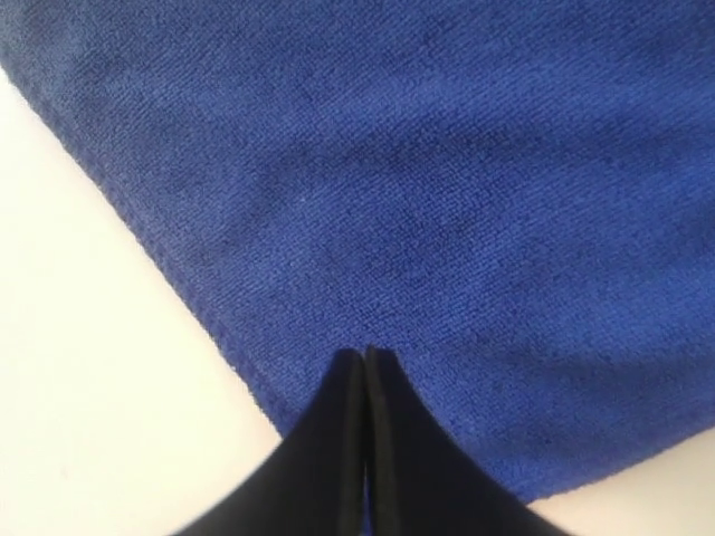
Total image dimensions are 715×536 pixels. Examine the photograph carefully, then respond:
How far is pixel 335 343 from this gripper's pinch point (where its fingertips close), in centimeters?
2.0

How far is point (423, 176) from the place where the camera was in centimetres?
12.7

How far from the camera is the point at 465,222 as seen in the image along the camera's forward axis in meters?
0.13

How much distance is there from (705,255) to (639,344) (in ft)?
0.08

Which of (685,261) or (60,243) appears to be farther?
(60,243)

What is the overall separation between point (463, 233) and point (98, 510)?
0.16 meters

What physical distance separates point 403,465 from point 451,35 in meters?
0.09

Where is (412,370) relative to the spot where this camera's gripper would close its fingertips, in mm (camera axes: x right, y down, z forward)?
(12, -1, 16)

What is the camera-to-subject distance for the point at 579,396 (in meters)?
0.14

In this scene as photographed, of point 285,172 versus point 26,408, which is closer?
point 285,172

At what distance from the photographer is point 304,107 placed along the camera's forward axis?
12.9 centimetres

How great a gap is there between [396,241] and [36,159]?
4.63 inches

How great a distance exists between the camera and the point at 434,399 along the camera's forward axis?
0.446 feet

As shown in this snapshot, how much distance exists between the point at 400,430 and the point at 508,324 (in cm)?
5.7

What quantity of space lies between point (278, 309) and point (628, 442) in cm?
9.2

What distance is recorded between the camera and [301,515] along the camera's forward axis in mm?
63

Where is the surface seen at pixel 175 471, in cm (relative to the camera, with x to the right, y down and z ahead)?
(-5.7, 7.3, 17.7)

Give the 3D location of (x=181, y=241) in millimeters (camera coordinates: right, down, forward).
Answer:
(-46, 0, 145)

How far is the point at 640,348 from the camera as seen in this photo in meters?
0.13

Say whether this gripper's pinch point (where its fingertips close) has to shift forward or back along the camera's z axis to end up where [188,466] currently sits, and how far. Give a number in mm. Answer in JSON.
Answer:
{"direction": "forward", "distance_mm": 56}

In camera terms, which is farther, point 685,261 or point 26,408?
point 26,408

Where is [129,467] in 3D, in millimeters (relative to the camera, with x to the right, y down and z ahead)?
(-74, 74, 182)

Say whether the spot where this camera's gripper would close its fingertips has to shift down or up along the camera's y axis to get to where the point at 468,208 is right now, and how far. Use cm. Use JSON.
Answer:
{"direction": "up", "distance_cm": 4.0}

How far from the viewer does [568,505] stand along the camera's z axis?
148mm

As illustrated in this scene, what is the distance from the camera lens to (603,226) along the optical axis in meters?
0.12
